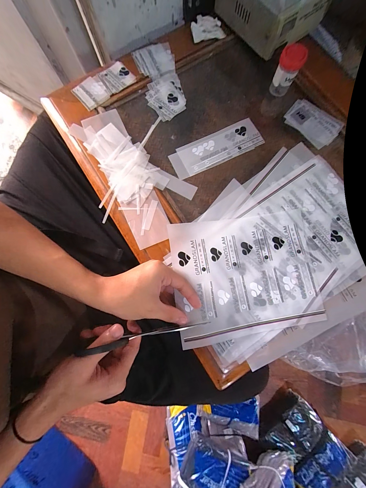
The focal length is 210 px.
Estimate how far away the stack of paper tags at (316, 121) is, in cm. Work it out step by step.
Edge pixels: (291, 106), (333, 140)
Real size ≈ 10.7 cm
Apparent size = √((333 − 291)² + (140 − 106)²) = 54 px
Distance = focal length × real size / apparent size = 210 × 10.7 / 54 = 41.6 cm
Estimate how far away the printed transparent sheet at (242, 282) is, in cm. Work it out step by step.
Edge pixels: (175, 293), (330, 275)
Real size ≈ 25.3 cm
Apparent size = √((330 − 175)² + (293 − 275)²) = 156 px
Distance = focal length × real size / apparent size = 210 × 25.3 / 156 = 34.1 cm
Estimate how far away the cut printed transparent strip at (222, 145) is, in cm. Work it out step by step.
Edge pixels: (173, 168), (258, 130)
Real size ≈ 17.9 cm
Apparent size = √((258 − 173)² + (168 − 130)²) = 93 px
Distance = focal length × real size / apparent size = 210 × 17.9 / 93 = 40.4 cm
